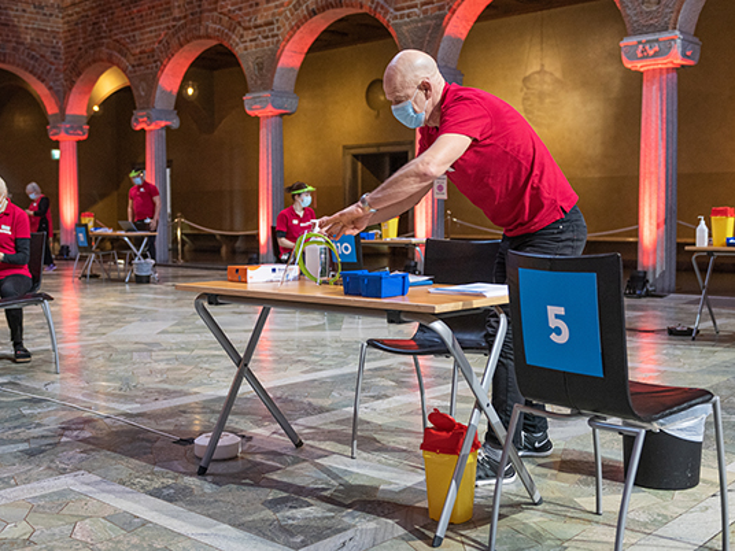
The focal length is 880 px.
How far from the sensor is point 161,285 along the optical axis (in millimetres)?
11043

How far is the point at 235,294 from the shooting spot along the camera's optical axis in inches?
115

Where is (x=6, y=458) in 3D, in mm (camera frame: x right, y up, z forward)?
(-1376, -697, 3281)

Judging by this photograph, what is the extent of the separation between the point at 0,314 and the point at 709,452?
6386mm

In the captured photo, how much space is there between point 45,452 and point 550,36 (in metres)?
12.1

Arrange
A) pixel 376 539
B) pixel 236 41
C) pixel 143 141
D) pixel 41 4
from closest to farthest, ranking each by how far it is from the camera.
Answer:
pixel 376 539, pixel 236 41, pixel 41 4, pixel 143 141

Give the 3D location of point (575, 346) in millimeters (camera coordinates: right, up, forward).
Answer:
(531, -181, 2280)

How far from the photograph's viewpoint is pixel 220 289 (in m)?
2.95

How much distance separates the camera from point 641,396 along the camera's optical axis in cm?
245

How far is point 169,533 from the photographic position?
254cm

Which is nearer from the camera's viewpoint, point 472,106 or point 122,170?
point 472,106

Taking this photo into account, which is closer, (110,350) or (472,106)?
(472,106)

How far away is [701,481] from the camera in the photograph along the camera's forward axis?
3067 mm

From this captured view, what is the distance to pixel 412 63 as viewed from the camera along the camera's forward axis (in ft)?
9.44

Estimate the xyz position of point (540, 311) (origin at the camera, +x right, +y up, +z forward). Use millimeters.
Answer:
(459, -96, 2357)

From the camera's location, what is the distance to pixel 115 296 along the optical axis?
9526mm

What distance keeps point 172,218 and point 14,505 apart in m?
17.9

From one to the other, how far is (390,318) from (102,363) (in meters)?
3.30

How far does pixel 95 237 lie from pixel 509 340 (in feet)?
31.2

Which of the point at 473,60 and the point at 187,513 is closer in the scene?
the point at 187,513

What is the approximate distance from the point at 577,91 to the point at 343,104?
4849mm

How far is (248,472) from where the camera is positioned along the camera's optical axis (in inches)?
124

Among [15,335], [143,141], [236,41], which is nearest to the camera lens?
[15,335]
